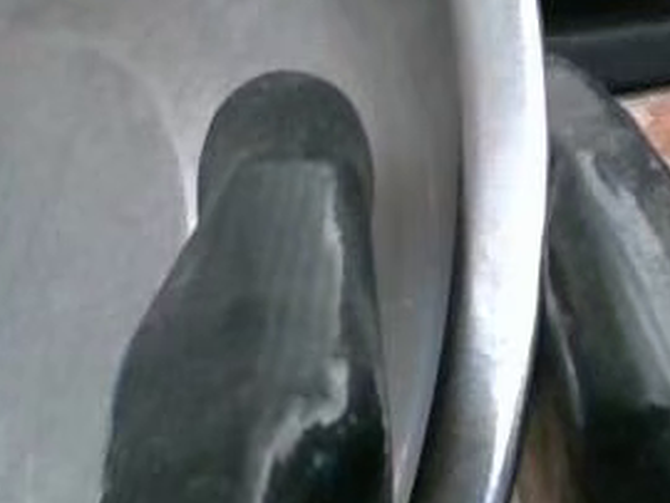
Q1. Estimate the real-world distance between the spot at (629, 256) and the spot at (358, 8). Tell me briefly.
A1. Looks like 5.6 centimetres.

Q2. Not the pixel distance, the real one: how far is the spot at (480, 251) from the spot at (504, 35)? Tell me briefly.
A2. Roughly 1.6 centimetres.

Q3. If I'm looking through this camera, how far away is the spot at (629, 256)? Tell me briefly.
A3. Approximately 6.4 centimetres.

Q4. I want the one farther from the camera, the spot at (480, 251) or the spot at (358, 8). Tell me briefly.
A4. the spot at (358, 8)

Q5. What is the distance between the camera and the spot at (512, 132)? Tell me briefly.
A5. Roughly 6.8 centimetres from the viewpoint.

Q6. Need depth of the spot at (430, 442) from the camera. Answer in a sentence.
A6. Its depth is about 6.6 centimetres.

Q7. dist the spot at (430, 442) to the spot at (544, 338)? Answer in a sentence.
A7. The distance is about 1.0 centimetres.

Q8. At what distance from the camera does the spot at (504, 35) appear? Answer in a sentence.
A8. It's about 7.0 centimetres away.

